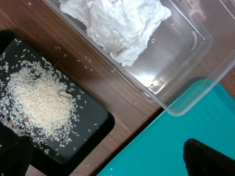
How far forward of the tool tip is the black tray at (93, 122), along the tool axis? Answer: About 21.3 cm.
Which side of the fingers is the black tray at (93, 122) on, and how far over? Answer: Left by 3.3 cm.
